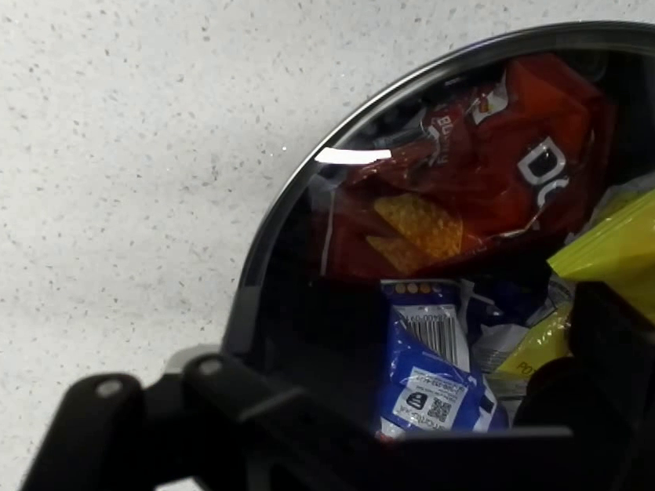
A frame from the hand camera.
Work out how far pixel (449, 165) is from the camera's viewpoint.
Around 9.8 in
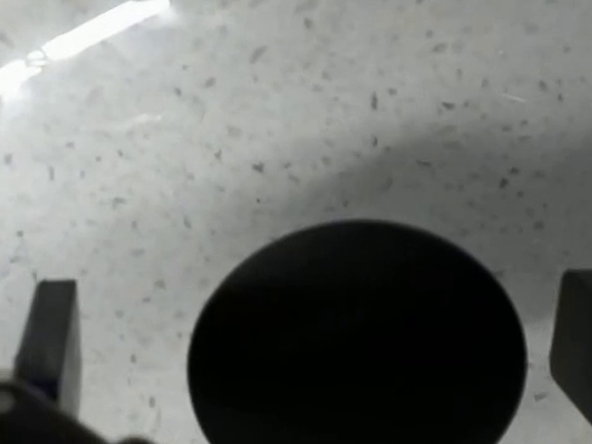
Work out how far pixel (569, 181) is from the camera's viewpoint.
Around 8.7 in
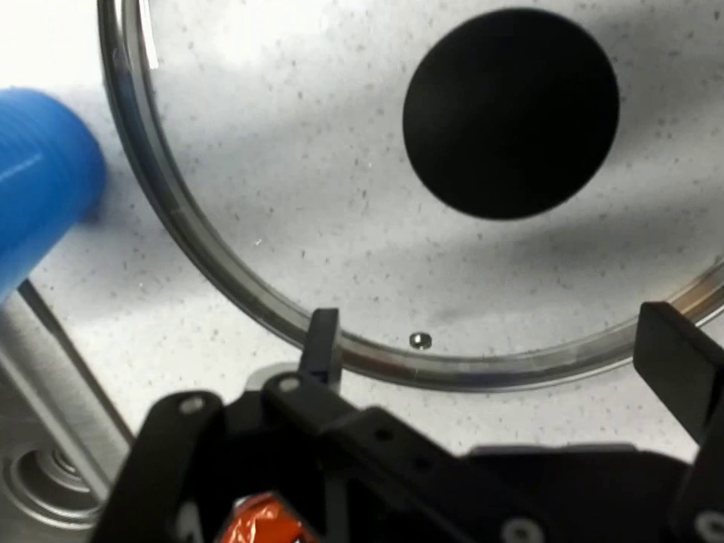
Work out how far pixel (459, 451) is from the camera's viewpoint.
Around 11.7 in
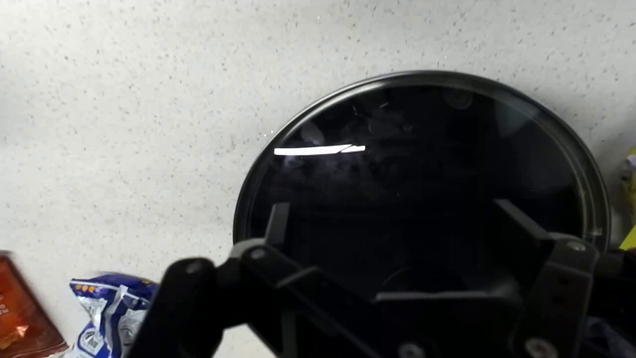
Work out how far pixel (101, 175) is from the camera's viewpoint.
Around 13.8 in
